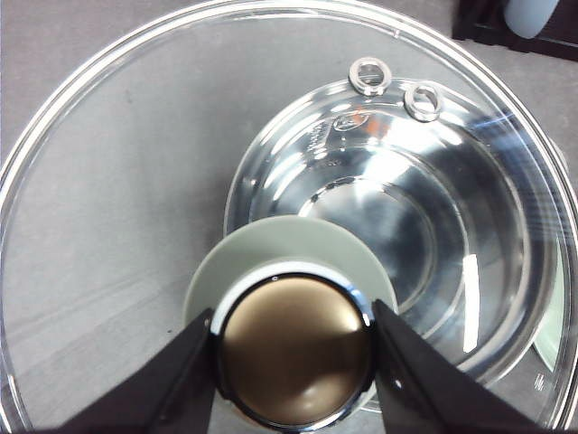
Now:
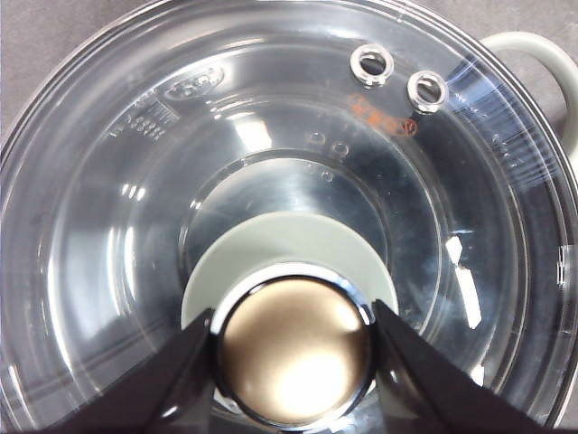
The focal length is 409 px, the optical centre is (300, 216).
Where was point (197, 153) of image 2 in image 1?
[330, 162]
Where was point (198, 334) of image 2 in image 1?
on the gripper
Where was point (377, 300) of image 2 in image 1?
moved
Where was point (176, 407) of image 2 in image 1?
on the gripper
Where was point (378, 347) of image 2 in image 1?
on the gripper
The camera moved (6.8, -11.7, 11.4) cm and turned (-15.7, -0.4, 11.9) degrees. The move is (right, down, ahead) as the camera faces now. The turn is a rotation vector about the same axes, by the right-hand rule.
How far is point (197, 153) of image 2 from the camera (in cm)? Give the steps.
Match in image 1: (330, 162)
Lens distortion: small
Without the rotation = (330, 162) rotated by (15.7, 0.4, -11.9) degrees = (310, 35)
Shift in y = 35 − 153 = -118 px
Pixels from centre = 35 − 216 = -181 px
Depth = (focal length × move down − pixels from centre × move ahead) ÷ shift = (409 × (-11.7) − (-181) × 11.4) ÷ (-118) = (-4785.3 − (-2063.4)) ÷ (-118) = -2721.9 ÷ (-118) = 23.1 cm
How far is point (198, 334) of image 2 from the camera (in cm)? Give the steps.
Match in image 1: it moves with the camera, so can't triangulate
Depth by eye ≈ 10.3 cm
